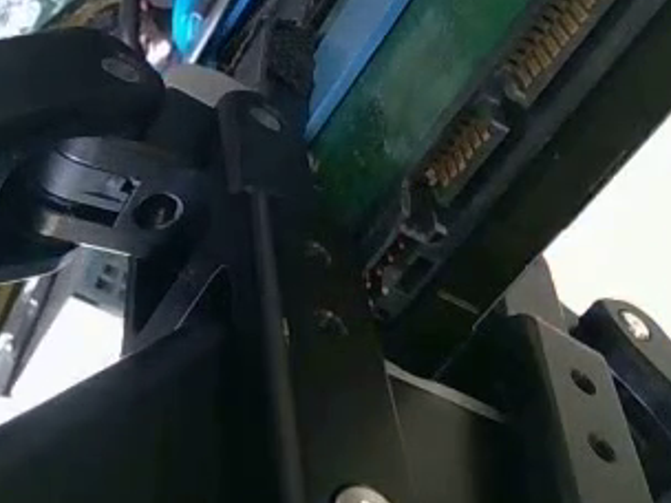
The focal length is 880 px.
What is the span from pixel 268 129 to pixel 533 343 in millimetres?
40

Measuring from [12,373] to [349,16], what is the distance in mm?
167

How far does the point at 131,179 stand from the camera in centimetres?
10.0

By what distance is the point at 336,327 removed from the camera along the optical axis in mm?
84

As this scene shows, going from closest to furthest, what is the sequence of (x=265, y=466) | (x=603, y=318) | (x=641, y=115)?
(x=265, y=466) → (x=641, y=115) → (x=603, y=318)

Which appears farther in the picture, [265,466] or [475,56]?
[475,56]

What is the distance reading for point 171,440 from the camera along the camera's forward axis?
73 millimetres

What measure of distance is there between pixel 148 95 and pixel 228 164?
0.52 inches

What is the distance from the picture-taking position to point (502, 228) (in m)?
0.101

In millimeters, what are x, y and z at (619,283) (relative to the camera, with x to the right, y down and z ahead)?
(139, 15, 438)

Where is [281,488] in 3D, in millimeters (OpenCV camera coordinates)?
(-4, 17, 66)

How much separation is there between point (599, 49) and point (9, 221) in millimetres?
67

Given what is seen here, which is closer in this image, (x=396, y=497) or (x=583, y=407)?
(x=396, y=497)

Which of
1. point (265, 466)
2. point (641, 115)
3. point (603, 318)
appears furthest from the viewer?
point (603, 318)

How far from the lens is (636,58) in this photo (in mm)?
88

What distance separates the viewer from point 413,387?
3.68 inches

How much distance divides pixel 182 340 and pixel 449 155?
1.55 inches

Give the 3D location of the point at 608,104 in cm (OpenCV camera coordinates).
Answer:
(2.9, -1.6, 9.1)

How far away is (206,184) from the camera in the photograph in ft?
0.340

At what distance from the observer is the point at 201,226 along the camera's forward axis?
0.107 metres

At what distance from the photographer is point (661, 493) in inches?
4.32

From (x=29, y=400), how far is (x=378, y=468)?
19.7cm
